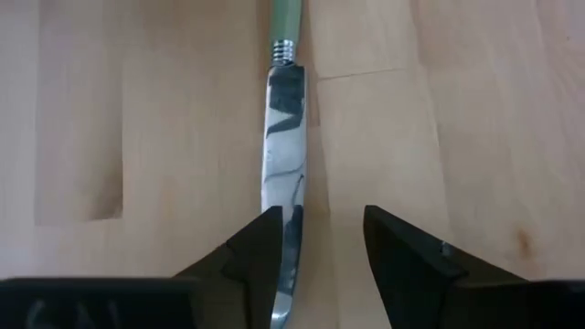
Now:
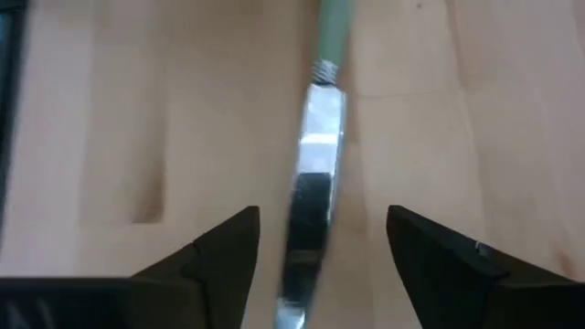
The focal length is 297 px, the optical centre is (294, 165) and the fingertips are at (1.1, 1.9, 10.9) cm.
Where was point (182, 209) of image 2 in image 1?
[140, 205]
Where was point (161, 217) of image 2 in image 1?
[120, 214]
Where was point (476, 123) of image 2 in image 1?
[438, 105]
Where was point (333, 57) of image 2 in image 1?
[290, 37]
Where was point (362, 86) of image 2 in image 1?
[321, 66]
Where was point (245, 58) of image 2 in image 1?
[200, 45]
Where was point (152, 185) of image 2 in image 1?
[109, 181]
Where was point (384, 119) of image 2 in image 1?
[345, 101]
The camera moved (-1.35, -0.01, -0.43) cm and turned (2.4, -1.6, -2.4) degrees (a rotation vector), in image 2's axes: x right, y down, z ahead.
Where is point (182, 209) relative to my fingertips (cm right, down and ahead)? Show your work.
Same point in image 1: (140, 205)
Lens distortion: small
Corrected for the turn = (140, 205) rotated by (-2.4, 1.6, 2.4) degrees = (148, 211)
Shift in x = 148 - 182 = -34 px
Pixels from centre = 148 - 294 = -146 px
Depth = (focal length * move right - pixels from centre * move ahead) / shift = (297 * (-1.35) - (-146) * (-0.43)) / (-34) = (-400.95 - 62.78) / (-34) = -463.73 / (-34) = 13.6 cm
Right of the camera = (x - centre x) * depth / focal length = (182 - 294) * 13.6 / 297 = -5.1 cm
Down from the camera = (y - centre y) * depth / focal length = (209 - 165) * 13.6 / 297 = 2.0 cm
From the fingertips = (right, down, depth) - fingertips = (-5.1, 2.0, 13.6) - (1.1, 1.9, 10.9) = (-6.2, 0.1, 2.7) cm
Would the fingertips close on that exact spot? no
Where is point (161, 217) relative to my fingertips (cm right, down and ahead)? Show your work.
Same point in image 1: (120, 214)
Lens distortion: small
Corrected for the turn = (120, 214) rotated by (-2.4, 1.6, 2.4) degrees = (128, 219)
Shift in x = 128 - 161 = -33 px
Pixels from centre = 128 - 294 = -166 px
Depth = (focal length * move right - pixels from centre * move ahead) / shift = (297 * (-1.35) - (-166) * (-0.43)) / (-33) = (-400.95 - 71.38) / (-33) = -472.33 / (-33) = 14.3 cm
Right of the camera = (x - centre x) * depth / focal length = (161 - 294) * 14.3 / 297 = -6.4 cm
Down from the camera = (y - centre y) * depth / focal length = (217 - 165) * 14.3 / 297 = 2.5 cm
From the fingertips = (right, down, depth) - fingertips = (-6.4, 2.5, 14.3) - (1.1, 1.9, 10.9) = (-7.5, 0.6, 3.4) cm
Would the fingertips close on that exact spot? no
